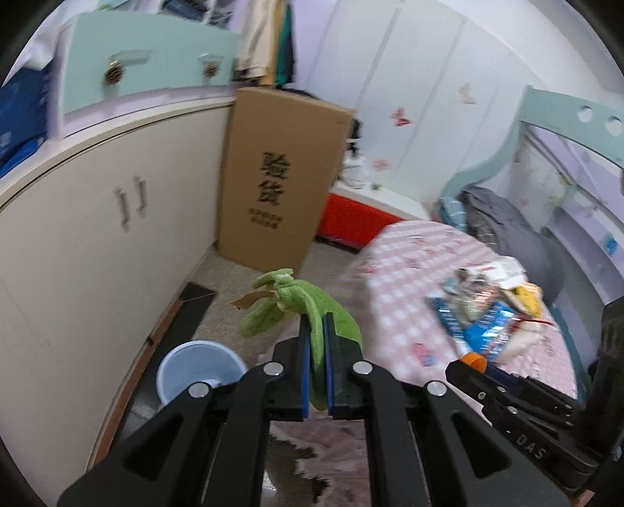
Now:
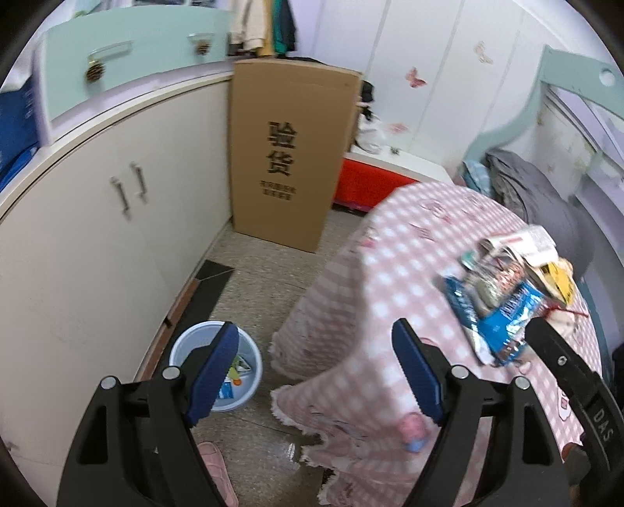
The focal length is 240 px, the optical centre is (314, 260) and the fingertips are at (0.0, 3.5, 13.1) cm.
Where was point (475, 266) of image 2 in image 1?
[455, 289]
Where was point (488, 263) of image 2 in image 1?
[466, 287]
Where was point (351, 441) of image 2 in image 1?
[352, 445]
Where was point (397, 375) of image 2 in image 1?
[405, 371]
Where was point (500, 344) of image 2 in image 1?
[478, 349]
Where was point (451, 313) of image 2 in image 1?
[438, 326]
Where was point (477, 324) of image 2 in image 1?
[462, 333]
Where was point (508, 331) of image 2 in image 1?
[484, 338]
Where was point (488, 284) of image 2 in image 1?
[467, 303]
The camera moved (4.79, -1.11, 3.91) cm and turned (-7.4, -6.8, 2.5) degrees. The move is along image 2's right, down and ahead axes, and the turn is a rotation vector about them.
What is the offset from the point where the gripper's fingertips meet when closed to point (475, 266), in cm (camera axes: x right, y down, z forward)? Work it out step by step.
Same point in image 1: (455, 289)
Lens distortion: too large to triangulate
Depth by eye: about 22.5 cm
Right of the camera: about 18.1 cm
Down from the camera: about 0.6 cm
From the fingertips = (right, down, depth) - fingertips = (18.1, 0.6, 22.5) - (0.0, 3.5, 13.1) = (18.1, -2.9, 9.4) cm
Would the fingertips close on that exact spot? no
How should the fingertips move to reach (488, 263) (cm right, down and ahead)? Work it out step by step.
Same point in image 1: (466, 287)
Lens distortion: too large to triangulate
Depth by eye: about 21.7 cm
Right of the camera: about 19.5 cm
Down from the camera: about 0.3 cm
From the fingertips = (right, down, depth) - fingertips = (19.5, 0.3, 21.7) - (0.0, 3.5, 13.1) = (19.5, -3.2, 8.6) cm
Would the fingertips close on that exact spot? no
